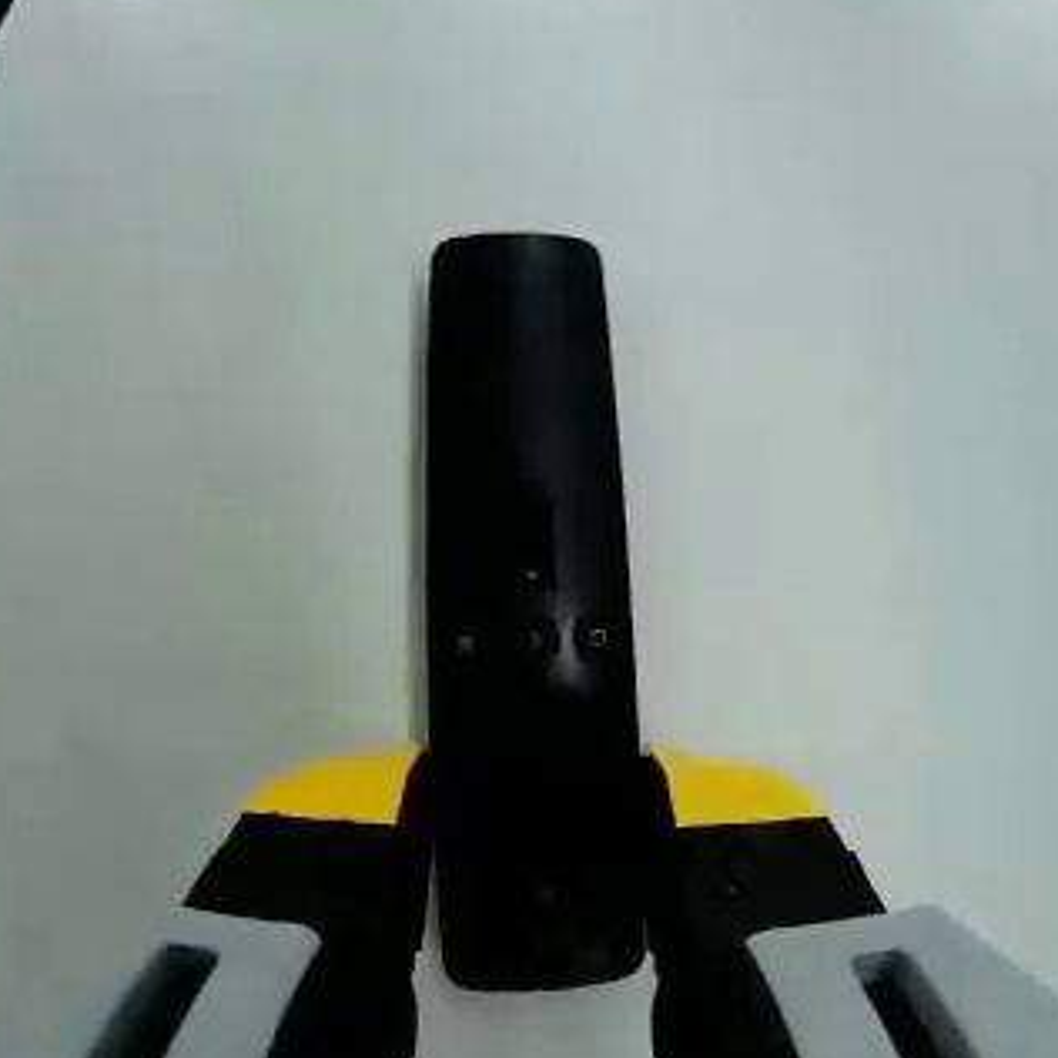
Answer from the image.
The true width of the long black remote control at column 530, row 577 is 4 cm.
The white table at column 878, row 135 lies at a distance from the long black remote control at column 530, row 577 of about 17 cm.
